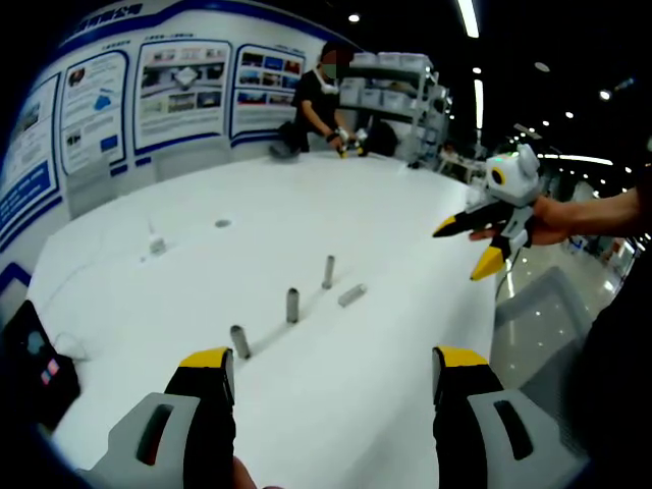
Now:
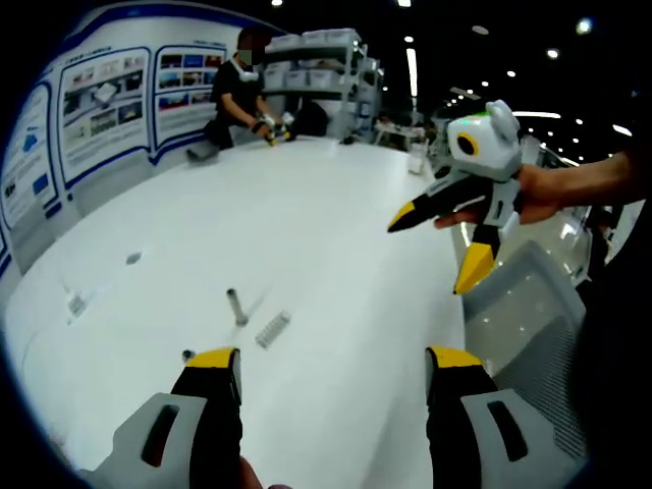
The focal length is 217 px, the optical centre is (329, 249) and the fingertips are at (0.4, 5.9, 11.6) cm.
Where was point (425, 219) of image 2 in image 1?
[462, 231]
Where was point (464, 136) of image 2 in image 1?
[496, 169]
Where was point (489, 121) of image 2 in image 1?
[516, 160]
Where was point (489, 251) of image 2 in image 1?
[499, 254]
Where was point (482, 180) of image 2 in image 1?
[508, 206]
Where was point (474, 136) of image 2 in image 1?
[503, 170]
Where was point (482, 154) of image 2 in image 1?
[507, 184]
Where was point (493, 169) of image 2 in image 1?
[515, 197]
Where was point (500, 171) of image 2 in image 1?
[519, 199]
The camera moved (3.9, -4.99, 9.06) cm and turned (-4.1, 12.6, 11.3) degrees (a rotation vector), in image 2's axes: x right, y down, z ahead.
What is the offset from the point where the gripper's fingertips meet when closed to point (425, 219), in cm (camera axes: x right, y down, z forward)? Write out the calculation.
In image 1: (462, 231)
Lens distortion: too large to triangulate
Estimated depth ≈ 24.8 cm
Right of the camera ≈ 11.9 cm
Down from the camera ≈ -3.7 cm
From the fingertips = (right, down, depth) - fingertips = (11.9, -3.7, 24.8) - (0.4, 5.9, 11.6) = (11.5, -9.6, 13.2) cm
If I closed now, would that point be between the fingertips? no
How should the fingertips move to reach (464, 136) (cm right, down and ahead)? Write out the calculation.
In image 1: (496, 169)
Lens distortion: too large to triangulate
Estimated depth ≈ 16.0 cm
Right of the camera ≈ 13.2 cm
Down from the camera ≈ -11.1 cm
From the fingertips = (right, down, depth) - fingertips = (13.2, -11.1, 16.0) - (0.4, 5.9, 11.6) = (12.8, -17.0, 4.4) cm
If I closed now, would that point be between the fingertips? no
